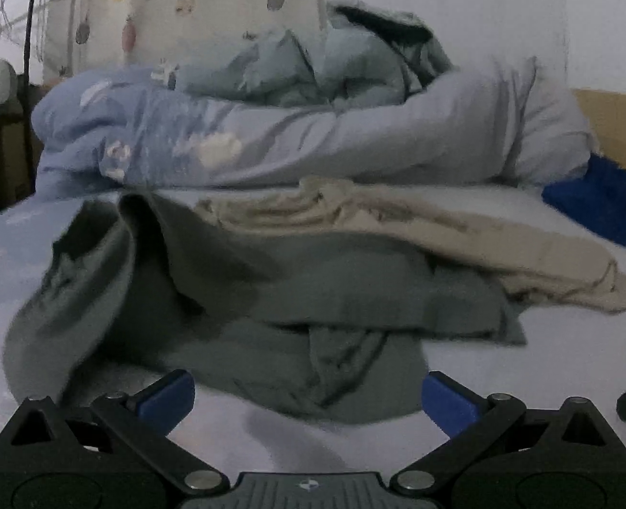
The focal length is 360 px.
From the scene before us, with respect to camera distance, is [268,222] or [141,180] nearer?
[268,222]

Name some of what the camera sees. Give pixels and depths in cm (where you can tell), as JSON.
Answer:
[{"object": "metal rack", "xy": [29, 26]}, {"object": "crumpled grey-green garment", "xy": [251, 298], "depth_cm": 23.3}, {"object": "beige garment", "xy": [443, 236], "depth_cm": 30.6}, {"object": "bunched blue-grey duvet", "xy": [299, 125], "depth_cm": 61.2}]

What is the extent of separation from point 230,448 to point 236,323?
8.3 cm

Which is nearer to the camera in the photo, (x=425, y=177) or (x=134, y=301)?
(x=134, y=301)

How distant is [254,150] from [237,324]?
44.6 centimetres

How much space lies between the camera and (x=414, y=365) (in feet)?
0.65

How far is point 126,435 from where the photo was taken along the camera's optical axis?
66 mm

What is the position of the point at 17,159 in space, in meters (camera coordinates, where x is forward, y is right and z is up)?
(0.909, -1.041, 0.368)

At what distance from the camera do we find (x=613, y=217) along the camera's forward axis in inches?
20.78

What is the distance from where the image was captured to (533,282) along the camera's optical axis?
0.851 feet

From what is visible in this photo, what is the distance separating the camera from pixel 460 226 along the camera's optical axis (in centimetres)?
34.9

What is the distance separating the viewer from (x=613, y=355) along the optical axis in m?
0.20

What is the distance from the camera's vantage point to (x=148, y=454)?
6.1cm

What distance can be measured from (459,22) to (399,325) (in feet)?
4.28

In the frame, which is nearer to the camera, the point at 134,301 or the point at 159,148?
the point at 134,301

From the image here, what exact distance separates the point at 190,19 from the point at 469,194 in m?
1.09

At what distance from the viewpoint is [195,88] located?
0.65 meters

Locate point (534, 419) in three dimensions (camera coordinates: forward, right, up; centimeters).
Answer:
(7.4, 5.9, -4.2)
